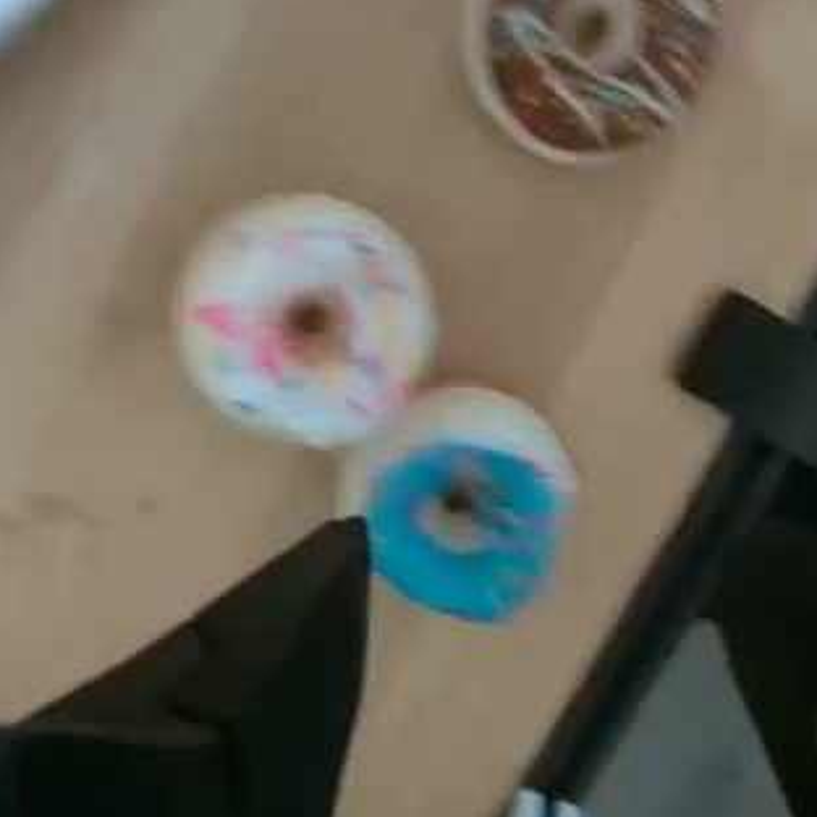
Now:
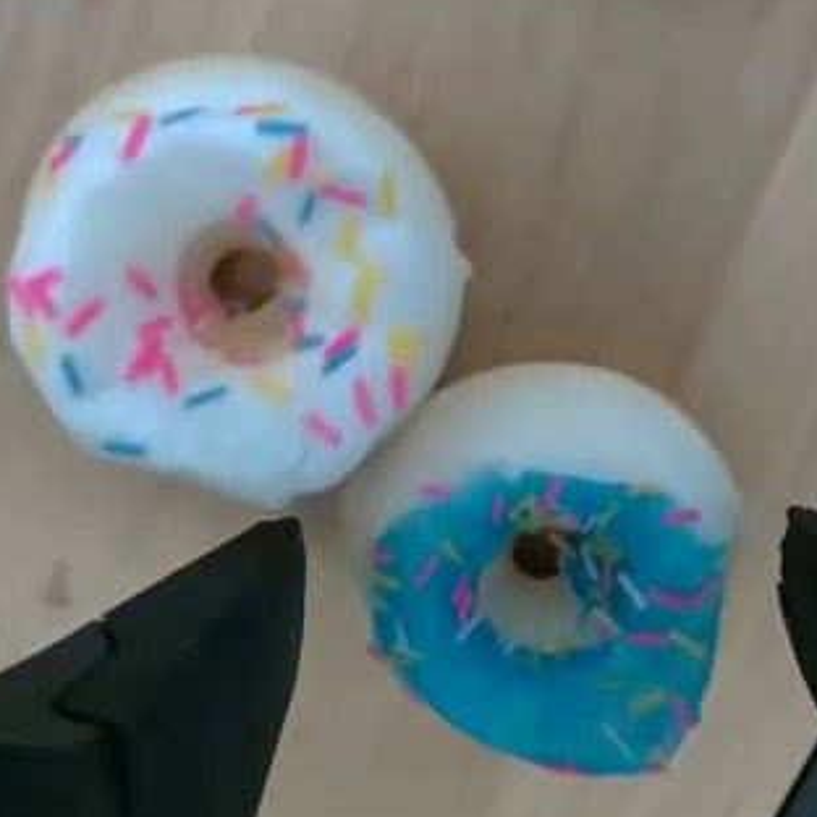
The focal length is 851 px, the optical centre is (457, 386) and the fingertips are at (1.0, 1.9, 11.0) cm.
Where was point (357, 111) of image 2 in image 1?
[392, 237]
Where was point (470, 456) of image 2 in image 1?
[432, 434]
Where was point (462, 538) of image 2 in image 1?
[423, 479]
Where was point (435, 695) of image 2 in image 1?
[392, 571]
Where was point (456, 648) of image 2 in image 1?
[407, 544]
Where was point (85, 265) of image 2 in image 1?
[243, 305]
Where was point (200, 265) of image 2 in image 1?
[293, 311]
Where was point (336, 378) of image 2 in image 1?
[369, 382]
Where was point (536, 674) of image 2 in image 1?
[452, 563]
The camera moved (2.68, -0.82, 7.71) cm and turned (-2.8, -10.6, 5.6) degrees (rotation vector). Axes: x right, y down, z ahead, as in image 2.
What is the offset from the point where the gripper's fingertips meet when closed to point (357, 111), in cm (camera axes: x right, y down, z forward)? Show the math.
In image 1: (392, 237)
Lens distortion: small
With the camera's turn undone = (392, 237) rotated by (2.8, 10.6, -5.6) degrees = (533, 193)
Parallax in x = 533 - 357 = 176 px
Pixels from centre = 533 - 457 = 76 px
Depth = (focal length · move right - pixels from centre · move ahead) / parallax = (851 · 2.68 - 76 · 7.71) / 176 = (2280.68 - 585.96) / 176 = 1694.72 / 176 = 9.6 cm
Right of the camera = (x - centre x) · depth / focal length = (357 - 457) · 9.6 / 851 = -1.1 cm
Down from the camera = (y - centre y) · depth / focal length = (111 - 386) · 9.6 / 851 = -3.1 cm
Offset = (right, down, depth) - fingertips = (-1.1, -3.1, 9.6) - (1.0, 1.9, 11.0) = (-2.1, -5.0, -1.4) cm
Between the fingers? no
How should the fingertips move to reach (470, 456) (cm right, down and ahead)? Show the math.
In image 1: (432, 434)
Lens distortion: small
With the camera's turn undone = (432, 434) rotated by (2.8, 10.6, -5.6) degrees = (593, 387)
Parallax in x = 593 - 470 = 123 px
Pixels from centre = 593 - 457 = 136 px
Depth = (focal length · move right - pixels from centre · move ahead) / parallax = (851 · 2.68 - 136 · 7.71) / 123 = (2280.68 - 1048.56) / 123 = 1232.12 / 123 = 10.0 cm
Right of the camera = (x - centre x) · depth / focal length = (470 - 457) · 10.0 / 851 = 0.2 cm
Down from the camera = (y - centre y) · depth / focal length = (456 - 386) · 10.0 / 851 = 0.8 cm
Offset = (right, down, depth) - fingertips = (0.2, 0.8, 10.0) - (1.0, 1.9, 11.0) = (-0.8, -1.1, -1.0) cm
Between the fingers? maybe
